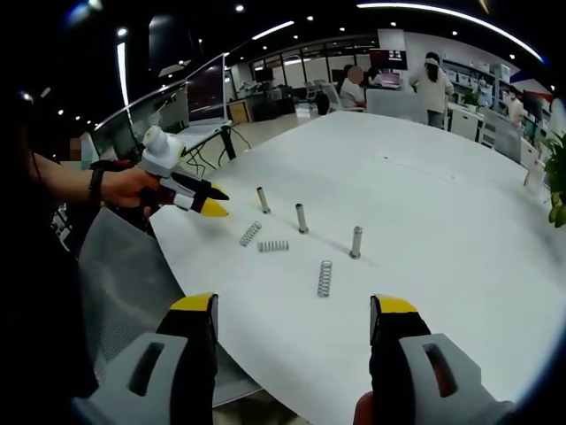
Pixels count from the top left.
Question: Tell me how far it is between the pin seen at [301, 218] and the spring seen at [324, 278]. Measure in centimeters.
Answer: 10.4 centimeters

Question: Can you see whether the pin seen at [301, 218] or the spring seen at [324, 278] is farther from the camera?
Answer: the pin

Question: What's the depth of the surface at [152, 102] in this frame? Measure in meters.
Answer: 3.769 meters

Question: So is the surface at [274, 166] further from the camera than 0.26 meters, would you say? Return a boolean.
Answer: true

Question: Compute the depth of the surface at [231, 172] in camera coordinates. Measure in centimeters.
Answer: 58.1 centimeters

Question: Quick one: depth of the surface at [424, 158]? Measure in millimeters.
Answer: 464 millimeters

